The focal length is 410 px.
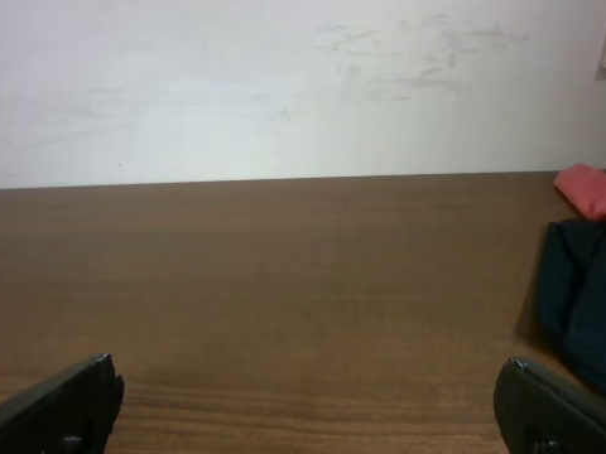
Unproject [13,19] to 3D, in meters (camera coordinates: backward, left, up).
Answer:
(-0.547, 0.389, 0.279)

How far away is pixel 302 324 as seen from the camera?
353 millimetres

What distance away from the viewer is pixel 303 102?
576 millimetres

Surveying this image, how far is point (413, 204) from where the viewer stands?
535 millimetres

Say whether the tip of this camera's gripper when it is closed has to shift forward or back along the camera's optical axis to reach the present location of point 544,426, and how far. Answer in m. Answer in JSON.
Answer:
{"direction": "back", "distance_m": 0.018}

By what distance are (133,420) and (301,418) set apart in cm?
11.6

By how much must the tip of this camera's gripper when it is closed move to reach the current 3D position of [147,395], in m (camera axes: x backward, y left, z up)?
(-0.205, 0.115, -0.089)

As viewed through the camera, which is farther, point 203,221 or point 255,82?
point 255,82

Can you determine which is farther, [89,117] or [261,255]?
[89,117]

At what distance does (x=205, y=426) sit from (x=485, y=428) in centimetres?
18.2

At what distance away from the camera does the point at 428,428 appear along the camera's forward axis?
0.261 meters

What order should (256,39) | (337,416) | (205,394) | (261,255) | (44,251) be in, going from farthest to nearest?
1. (256,39)
2. (44,251)
3. (261,255)
4. (205,394)
5. (337,416)

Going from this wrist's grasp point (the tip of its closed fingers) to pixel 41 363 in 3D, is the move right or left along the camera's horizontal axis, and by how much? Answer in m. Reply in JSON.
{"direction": "left", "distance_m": 0.214}

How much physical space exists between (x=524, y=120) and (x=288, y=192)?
346 millimetres

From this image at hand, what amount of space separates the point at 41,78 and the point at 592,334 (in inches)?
27.96

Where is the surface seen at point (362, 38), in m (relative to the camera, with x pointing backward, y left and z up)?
(-0.530, -0.078, 0.246)

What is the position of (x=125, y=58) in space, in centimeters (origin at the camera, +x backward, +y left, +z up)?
(-56.2, 24.4, 23.2)

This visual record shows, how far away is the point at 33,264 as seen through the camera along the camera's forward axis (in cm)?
46.8

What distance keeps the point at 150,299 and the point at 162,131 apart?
0.306 metres

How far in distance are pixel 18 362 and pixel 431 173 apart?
54.7 centimetres

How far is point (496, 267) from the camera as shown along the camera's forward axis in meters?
0.403

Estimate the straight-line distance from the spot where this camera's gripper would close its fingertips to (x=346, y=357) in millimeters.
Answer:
234

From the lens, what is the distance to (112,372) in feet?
0.307

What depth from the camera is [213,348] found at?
335 millimetres

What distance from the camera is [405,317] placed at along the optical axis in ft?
1.156

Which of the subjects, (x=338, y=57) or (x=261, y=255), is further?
(x=338, y=57)

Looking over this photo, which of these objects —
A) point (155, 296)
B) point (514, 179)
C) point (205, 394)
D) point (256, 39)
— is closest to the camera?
point (205, 394)
